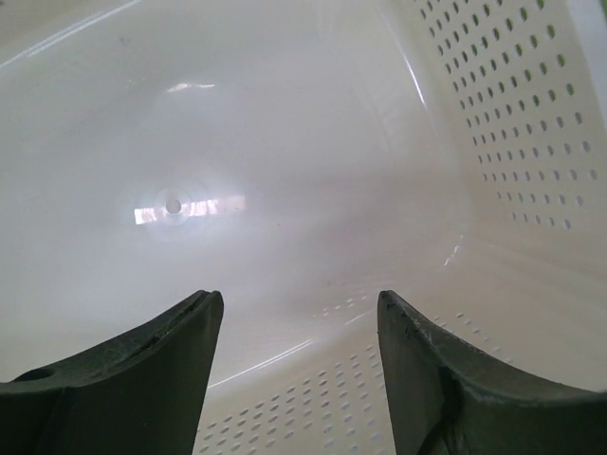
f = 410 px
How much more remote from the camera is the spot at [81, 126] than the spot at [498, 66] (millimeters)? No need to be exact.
83 mm
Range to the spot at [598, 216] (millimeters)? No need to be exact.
149 mm
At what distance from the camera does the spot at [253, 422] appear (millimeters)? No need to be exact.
261 mm
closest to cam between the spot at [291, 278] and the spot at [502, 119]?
the spot at [502, 119]
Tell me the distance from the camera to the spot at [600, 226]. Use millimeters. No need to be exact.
150 mm
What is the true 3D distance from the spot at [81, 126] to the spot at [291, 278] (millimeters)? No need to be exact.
161 mm
